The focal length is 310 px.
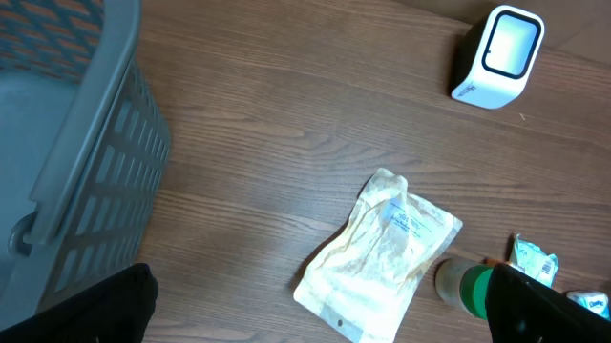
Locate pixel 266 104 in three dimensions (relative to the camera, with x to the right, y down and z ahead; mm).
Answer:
(-58, -100, 453)

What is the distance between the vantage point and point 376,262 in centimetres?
41.7

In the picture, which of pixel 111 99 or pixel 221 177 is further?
pixel 221 177

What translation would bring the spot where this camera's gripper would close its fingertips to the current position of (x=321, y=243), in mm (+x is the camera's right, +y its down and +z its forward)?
(21, 66, 342)

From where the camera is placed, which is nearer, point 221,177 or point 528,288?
point 528,288

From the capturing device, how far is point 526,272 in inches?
17.84

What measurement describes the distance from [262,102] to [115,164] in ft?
0.809

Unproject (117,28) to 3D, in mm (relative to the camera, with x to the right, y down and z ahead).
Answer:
(-103, -79, 168)

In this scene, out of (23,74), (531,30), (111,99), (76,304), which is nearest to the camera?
(76,304)

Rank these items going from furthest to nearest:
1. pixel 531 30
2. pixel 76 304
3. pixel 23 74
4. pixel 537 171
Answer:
pixel 537 171 > pixel 531 30 > pixel 23 74 > pixel 76 304

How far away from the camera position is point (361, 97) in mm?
477

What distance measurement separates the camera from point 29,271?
6.09 inches

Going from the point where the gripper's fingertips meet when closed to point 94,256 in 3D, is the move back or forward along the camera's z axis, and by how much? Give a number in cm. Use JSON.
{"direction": "forward", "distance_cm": 15.1}

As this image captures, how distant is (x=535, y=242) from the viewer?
0.487 meters

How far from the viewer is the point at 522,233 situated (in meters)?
0.485

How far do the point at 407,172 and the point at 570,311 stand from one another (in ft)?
1.370

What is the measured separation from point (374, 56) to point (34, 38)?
421 millimetres

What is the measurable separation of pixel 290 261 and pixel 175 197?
7.06 inches

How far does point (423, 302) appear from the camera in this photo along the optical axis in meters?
0.447

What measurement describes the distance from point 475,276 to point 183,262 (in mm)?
394

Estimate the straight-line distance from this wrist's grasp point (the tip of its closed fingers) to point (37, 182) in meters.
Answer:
0.144

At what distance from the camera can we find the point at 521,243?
1.517ft

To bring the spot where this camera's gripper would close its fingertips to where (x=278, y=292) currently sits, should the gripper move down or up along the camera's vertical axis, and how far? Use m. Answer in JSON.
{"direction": "down", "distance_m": 0.130}

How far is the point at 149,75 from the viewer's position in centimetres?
43.4

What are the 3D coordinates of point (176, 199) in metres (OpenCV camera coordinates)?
(-0.176, 0.036, 0.417)

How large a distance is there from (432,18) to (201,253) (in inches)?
20.39
